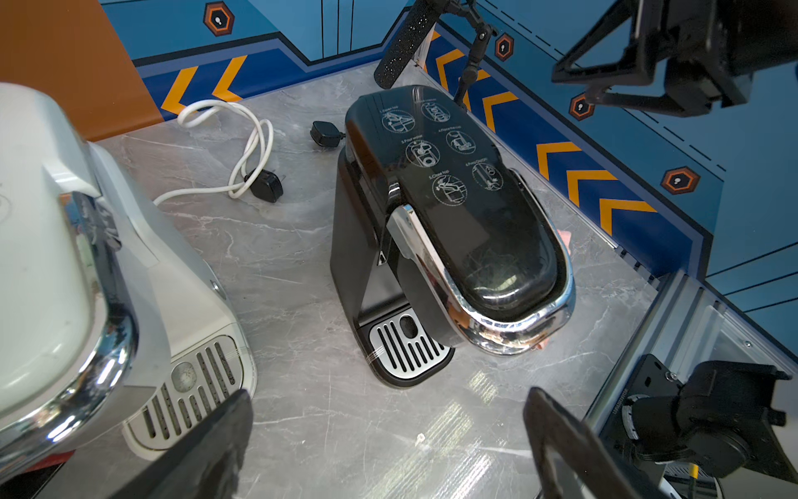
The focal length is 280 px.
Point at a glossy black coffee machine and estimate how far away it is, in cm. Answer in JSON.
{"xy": [450, 264], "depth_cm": 15.5}
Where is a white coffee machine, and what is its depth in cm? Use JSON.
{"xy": [126, 347], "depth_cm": 11.7}
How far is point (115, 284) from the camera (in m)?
0.126
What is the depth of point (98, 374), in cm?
10.7
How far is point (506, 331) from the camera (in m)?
0.147
